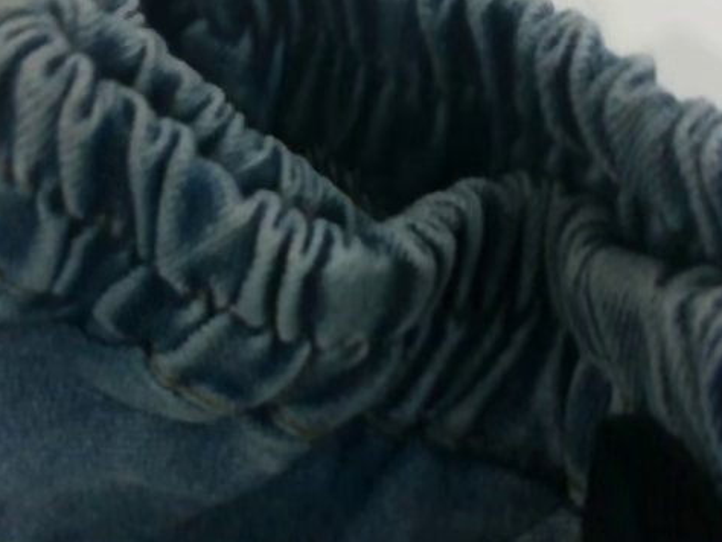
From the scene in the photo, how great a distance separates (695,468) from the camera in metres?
0.112

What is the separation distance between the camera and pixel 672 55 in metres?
0.388

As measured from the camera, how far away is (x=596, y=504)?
12.2cm

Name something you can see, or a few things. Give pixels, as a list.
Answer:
- ruffled waistband (282, 265)

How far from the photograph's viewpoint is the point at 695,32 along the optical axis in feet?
1.300

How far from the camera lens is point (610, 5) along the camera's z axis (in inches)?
15.35

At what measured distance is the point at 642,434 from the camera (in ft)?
0.394

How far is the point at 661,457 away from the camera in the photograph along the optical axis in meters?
0.115

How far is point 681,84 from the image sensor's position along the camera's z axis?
38.4 cm
